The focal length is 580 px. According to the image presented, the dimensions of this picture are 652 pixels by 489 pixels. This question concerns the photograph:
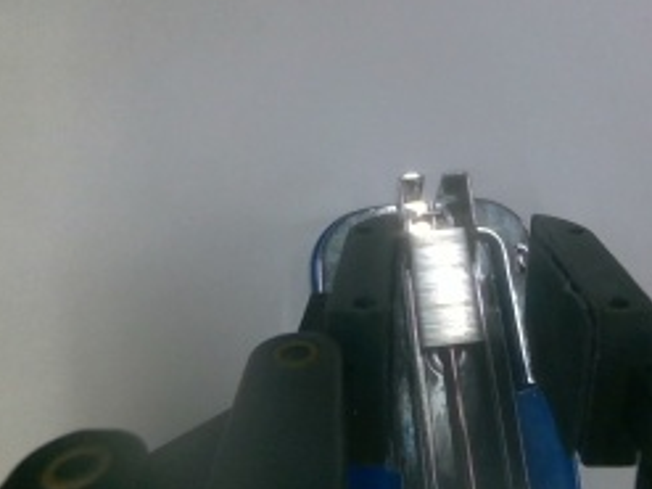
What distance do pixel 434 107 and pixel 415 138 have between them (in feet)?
0.04

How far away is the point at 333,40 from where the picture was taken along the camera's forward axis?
0.581ft

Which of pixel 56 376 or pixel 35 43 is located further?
pixel 35 43

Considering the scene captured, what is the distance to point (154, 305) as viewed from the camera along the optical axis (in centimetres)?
15.4

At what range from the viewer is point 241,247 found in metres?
0.16

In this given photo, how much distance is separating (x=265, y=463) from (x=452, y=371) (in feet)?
0.15

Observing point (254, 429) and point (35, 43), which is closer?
point (254, 429)

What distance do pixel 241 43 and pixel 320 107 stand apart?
0.111 ft

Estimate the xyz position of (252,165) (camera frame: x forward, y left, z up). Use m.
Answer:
(0.165, 0.020, 0.022)

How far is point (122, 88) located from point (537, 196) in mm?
125

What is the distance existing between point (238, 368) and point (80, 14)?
0.12 metres

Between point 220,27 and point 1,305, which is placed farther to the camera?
point 220,27

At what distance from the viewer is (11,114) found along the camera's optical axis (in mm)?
178

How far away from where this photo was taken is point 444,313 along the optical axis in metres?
0.09

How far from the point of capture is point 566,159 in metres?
0.16

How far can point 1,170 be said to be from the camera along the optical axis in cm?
17.2

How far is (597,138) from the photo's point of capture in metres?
0.16

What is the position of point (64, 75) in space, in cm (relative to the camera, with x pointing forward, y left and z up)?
(18.1, 7.6, 5.0)

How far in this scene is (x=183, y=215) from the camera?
0.532 feet

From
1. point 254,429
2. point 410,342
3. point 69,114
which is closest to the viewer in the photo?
point 254,429

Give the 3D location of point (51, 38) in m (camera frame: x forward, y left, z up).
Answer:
(0.186, 0.082, 0.063)

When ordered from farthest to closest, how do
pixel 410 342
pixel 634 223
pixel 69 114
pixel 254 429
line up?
pixel 69 114 → pixel 634 223 → pixel 410 342 → pixel 254 429

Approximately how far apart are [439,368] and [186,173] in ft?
0.33
